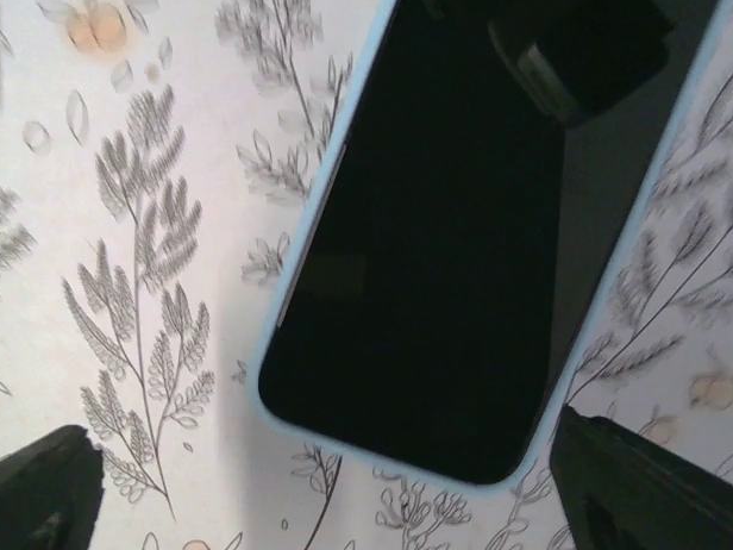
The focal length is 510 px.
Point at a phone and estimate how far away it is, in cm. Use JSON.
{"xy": [463, 223], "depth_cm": 12.5}
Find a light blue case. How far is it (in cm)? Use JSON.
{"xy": [393, 466], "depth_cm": 13.5}
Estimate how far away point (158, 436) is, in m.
0.14
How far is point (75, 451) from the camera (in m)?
0.09
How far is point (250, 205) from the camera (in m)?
0.13
